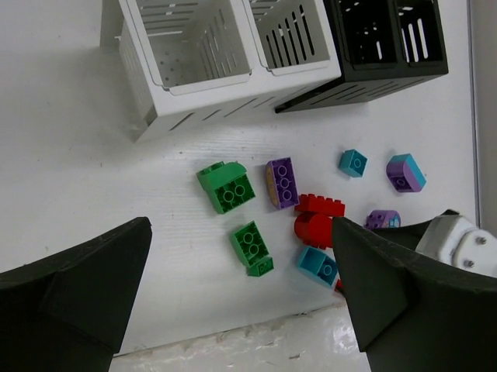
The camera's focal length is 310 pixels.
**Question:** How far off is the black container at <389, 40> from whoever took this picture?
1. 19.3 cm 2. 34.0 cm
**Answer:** 2

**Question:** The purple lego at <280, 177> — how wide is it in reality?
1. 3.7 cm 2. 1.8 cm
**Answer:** 1

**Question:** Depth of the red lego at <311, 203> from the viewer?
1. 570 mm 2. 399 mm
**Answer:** 2

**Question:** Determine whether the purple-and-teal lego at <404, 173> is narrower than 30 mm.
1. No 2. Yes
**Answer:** 1

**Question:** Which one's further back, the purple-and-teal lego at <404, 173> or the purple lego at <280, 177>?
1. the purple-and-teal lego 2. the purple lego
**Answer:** 1

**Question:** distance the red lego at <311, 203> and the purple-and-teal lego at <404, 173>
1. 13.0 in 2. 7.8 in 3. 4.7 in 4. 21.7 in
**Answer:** 2

